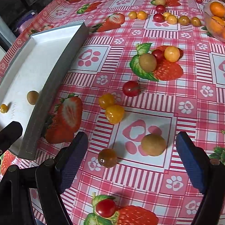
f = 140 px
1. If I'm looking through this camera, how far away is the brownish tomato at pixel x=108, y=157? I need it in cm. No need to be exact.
14 centimeters
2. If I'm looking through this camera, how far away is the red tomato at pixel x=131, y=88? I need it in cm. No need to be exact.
18 centimeters
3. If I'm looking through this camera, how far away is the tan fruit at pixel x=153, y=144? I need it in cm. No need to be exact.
14 centimeters
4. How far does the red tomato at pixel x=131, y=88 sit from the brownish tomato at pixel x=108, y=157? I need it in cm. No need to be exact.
9 centimeters
